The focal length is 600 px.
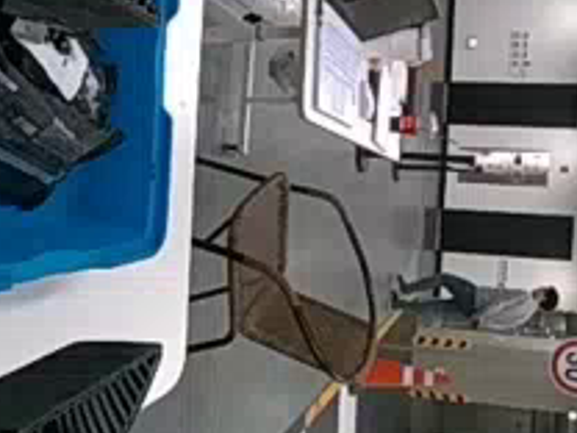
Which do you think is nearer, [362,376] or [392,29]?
[392,29]

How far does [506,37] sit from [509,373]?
4.671 m

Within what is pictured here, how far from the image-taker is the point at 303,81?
49.28 inches

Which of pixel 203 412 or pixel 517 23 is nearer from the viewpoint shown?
pixel 203 412

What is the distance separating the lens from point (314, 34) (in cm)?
126.5

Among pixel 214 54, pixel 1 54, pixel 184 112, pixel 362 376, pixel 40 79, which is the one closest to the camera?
pixel 1 54

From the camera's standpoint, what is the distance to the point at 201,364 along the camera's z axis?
252.0cm

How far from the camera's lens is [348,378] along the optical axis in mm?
1760

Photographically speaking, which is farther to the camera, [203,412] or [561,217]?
[561,217]

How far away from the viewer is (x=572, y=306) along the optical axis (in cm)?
885.8

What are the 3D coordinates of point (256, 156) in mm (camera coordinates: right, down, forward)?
(-144, -291, 2950)

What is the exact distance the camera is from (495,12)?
8.152 m

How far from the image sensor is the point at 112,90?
50.7 cm

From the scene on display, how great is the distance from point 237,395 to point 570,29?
736.9 centimetres

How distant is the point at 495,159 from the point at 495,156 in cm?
4.2

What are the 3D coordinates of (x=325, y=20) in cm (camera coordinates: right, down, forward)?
(8.4, -43.4, 131.4)

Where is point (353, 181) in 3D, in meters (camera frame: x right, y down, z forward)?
(0.541, -0.285, 4.883)

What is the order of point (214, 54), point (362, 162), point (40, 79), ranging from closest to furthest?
point (40, 79)
point (214, 54)
point (362, 162)

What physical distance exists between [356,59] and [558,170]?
784.4cm

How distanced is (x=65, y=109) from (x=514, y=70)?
879.4 cm

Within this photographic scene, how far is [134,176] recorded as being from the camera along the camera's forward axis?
518 mm

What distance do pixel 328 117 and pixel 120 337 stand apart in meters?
0.896

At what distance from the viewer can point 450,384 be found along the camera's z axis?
512.1 cm
